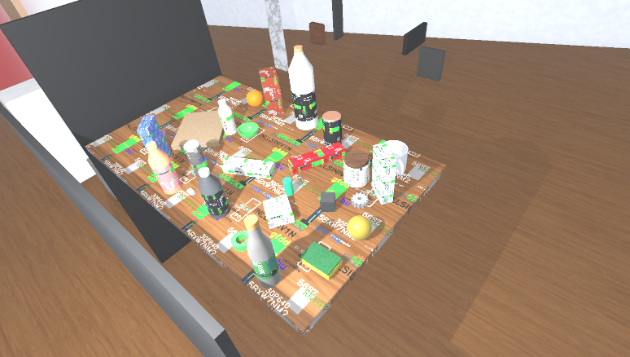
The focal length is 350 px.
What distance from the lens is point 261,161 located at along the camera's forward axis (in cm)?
119.6

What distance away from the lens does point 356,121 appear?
2.881 meters

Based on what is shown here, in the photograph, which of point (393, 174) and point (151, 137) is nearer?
point (393, 174)

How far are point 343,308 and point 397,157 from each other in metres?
0.943

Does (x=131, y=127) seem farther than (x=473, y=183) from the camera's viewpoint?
No

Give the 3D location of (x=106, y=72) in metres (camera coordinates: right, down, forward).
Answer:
(-0.828, -0.421, 1.384)

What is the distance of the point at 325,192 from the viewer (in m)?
1.053

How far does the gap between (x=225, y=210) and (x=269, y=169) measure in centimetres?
20.2

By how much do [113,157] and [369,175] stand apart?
0.988 m

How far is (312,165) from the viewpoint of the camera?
3.932ft

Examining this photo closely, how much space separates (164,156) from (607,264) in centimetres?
211.0

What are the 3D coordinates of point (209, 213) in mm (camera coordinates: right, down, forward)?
(-323, 106, 1068)

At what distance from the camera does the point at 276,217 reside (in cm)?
101.4

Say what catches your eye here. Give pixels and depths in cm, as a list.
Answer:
- can (332,127): 120.9 cm
- box (152,134): 119.8 cm
- bottle (226,117): 134.3 cm

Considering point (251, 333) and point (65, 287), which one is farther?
point (65, 287)

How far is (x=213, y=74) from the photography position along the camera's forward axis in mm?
1766

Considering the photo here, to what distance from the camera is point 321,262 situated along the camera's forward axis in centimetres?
89.3

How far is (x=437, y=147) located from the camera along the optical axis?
2.543m
